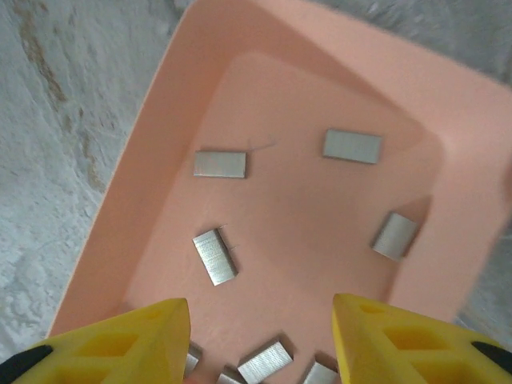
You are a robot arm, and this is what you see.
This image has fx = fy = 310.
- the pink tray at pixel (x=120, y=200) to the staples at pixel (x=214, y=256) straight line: 0.052 m
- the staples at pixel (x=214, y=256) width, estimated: 0.014 m
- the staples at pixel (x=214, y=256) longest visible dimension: 0.025 m
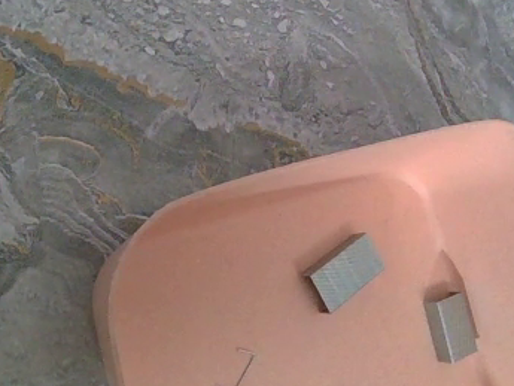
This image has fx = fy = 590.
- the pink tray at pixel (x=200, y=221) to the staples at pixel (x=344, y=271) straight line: 0.046 m
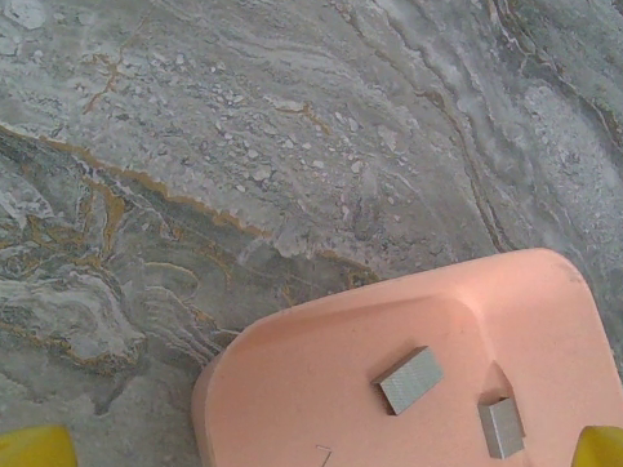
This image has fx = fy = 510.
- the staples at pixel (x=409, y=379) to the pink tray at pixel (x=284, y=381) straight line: 0.044 m
